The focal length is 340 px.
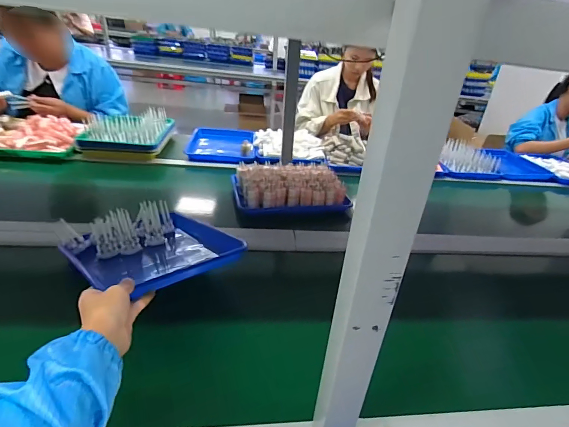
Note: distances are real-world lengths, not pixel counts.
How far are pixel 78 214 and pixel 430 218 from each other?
2069mm

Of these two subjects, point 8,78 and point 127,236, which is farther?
point 8,78

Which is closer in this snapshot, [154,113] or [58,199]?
[154,113]

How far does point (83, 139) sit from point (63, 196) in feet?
1.763

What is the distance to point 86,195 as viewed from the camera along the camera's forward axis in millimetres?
1584

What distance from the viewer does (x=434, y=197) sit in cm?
218.0

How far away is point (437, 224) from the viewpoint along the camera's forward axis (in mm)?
2315

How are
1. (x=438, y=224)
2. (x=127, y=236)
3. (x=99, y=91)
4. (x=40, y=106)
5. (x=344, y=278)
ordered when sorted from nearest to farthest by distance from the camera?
(x=344, y=278)
(x=127, y=236)
(x=40, y=106)
(x=99, y=91)
(x=438, y=224)

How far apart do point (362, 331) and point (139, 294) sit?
0.364 m

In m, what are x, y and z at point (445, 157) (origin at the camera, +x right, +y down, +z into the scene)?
(0.653, -0.225, 1.329)

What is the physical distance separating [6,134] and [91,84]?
36.8 cm

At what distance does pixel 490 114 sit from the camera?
2441 mm

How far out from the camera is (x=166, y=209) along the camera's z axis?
2.564 feet

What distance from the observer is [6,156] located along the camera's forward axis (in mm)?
1062

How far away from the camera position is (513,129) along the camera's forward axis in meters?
1.648

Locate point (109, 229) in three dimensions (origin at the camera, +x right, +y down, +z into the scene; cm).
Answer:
(-33.5, 3.2, 69.6)

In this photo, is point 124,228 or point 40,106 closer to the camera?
point 124,228

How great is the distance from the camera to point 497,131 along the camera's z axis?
2.272m

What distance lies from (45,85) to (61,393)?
1403mm

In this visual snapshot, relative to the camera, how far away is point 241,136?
4.561ft

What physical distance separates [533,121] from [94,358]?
191.5 cm

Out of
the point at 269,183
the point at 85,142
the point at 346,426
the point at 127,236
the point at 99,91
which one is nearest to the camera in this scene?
the point at 346,426

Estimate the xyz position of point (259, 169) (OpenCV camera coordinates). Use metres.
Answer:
(-0.068, -0.130, 1.026)
